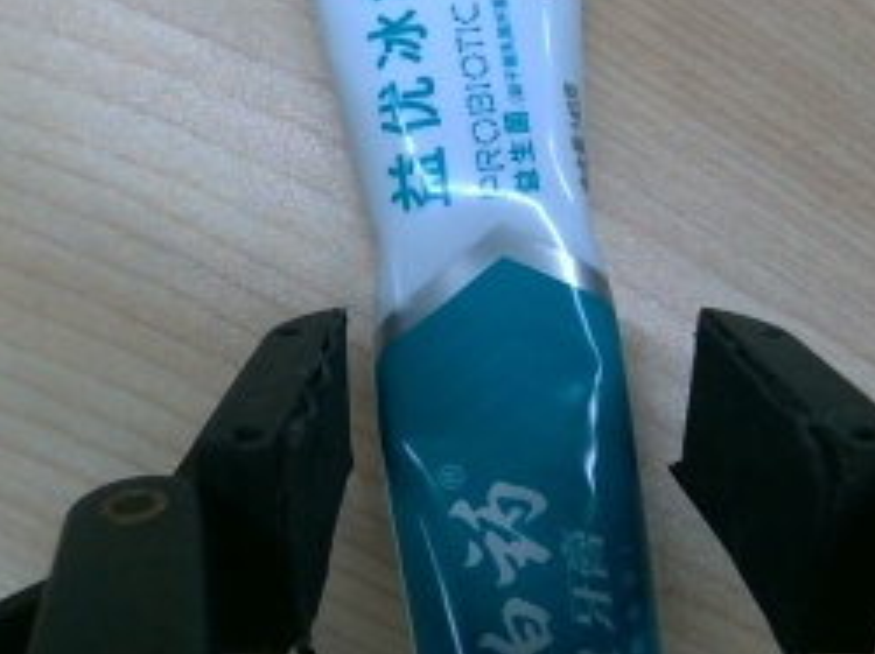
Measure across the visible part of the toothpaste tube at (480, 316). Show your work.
Actual span: about 3.1 cm
Edge pixels: (383, 328), (606, 302)
Span in pixels = sqrt((606 - 383)^2 + (328 - 302)^2) = 225 px
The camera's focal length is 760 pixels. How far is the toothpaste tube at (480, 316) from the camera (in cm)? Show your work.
Distance = focal length * actual span / span in pixels = 760 * 3.1 / 225 = 10.5 cm
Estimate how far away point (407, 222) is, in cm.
10.4
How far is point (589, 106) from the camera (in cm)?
12.4
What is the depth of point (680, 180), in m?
0.124
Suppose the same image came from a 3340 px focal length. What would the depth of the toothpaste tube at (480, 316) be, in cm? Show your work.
Distance = focal length * actual span / span in pixels = 3340 * 3.1 / 225 = 46.0 cm
